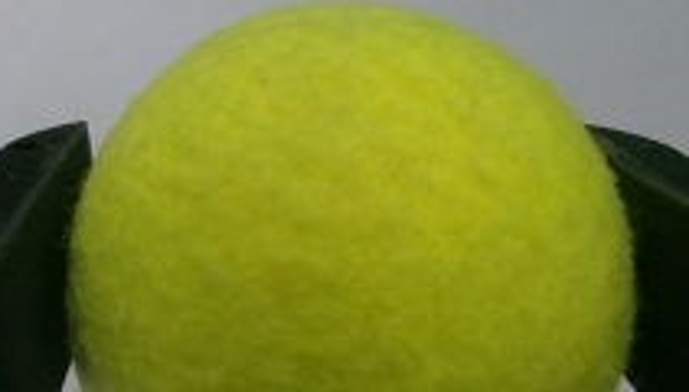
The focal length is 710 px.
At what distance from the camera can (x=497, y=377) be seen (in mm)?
73

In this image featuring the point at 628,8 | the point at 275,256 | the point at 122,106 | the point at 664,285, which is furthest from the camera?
the point at 628,8

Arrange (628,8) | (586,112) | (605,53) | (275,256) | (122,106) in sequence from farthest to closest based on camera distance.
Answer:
(628,8)
(605,53)
(586,112)
(122,106)
(275,256)

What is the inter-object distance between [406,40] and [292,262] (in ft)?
0.095

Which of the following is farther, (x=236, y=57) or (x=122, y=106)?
(x=122, y=106)

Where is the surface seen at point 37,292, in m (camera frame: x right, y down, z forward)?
(-0.038, 0.012, 0.083)

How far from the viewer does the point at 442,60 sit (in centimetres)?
8.0

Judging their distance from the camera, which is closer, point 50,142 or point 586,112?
point 50,142

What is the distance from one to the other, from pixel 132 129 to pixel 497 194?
0.137 feet

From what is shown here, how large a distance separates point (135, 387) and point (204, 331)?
1.2cm

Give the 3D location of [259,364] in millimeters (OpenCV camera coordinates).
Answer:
(-9, 17, 71)

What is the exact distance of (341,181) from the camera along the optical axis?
71mm

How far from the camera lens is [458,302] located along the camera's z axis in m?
0.072

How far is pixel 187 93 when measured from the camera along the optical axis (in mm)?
79

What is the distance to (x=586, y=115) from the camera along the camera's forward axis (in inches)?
11.51

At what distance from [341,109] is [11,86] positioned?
214 mm

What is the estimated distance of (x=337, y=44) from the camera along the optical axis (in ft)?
0.260

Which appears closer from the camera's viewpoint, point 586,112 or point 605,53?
point 586,112

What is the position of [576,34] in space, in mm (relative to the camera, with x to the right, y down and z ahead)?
(100, -70, 323)

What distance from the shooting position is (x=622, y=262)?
0.086m

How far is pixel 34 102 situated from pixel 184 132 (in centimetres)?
19.5

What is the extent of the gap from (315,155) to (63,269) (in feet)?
0.139

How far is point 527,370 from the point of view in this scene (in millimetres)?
74
